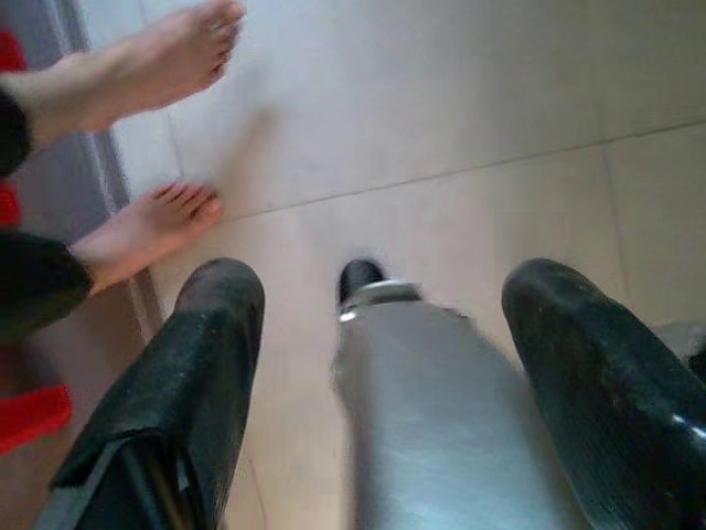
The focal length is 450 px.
Say the depth of the point at <146, 182>.
A. 58.6 centimeters
B. 176.4 centimeters
C. 33.8 centimeters
D. 101.7 centimeters
Answer: A.
How far does the point at <198, 178> lie from the point of view of this shot?
A. 17.2 centimeters
B. 9.3 centimeters
C. 58.7 centimeters
D. 31.8 centimeters
Answer: C.
Can you tell me whether the point at <599, 357> or the point at <280, 423> is closer to the camera?
A. the point at <280, 423>
B. the point at <599, 357>
Answer: B.
I'd like the distance from the camera to the point at <472, 171>.
A. 210.0 centimeters
B. 111.4 centimeters
C. 396.0 centimeters
D. 59.1 centimeters
Answer: D.
